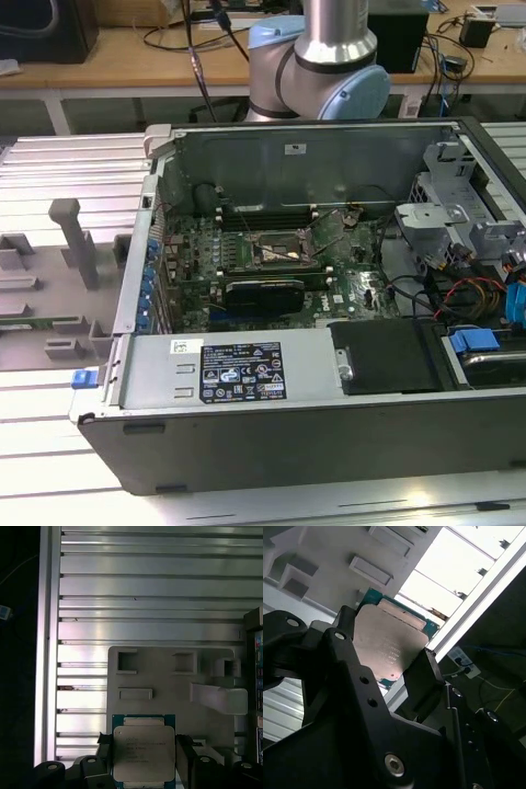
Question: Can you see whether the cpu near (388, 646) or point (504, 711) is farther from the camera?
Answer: point (504, 711)

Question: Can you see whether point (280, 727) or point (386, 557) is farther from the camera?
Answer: point (280, 727)

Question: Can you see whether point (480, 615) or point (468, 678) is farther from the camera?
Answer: point (468, 678)

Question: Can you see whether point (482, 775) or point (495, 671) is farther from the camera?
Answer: point (495, 671)

